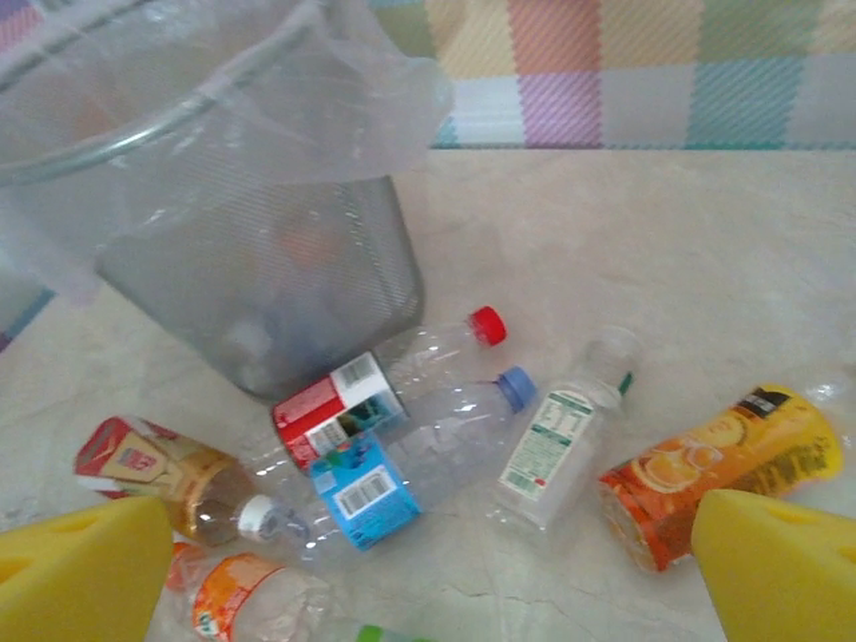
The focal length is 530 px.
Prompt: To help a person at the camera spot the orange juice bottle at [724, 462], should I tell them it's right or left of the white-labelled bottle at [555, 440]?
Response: right

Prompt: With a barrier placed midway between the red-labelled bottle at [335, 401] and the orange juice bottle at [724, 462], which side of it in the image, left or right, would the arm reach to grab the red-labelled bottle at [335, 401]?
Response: left

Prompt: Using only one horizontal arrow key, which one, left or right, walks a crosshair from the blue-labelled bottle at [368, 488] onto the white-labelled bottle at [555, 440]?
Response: right

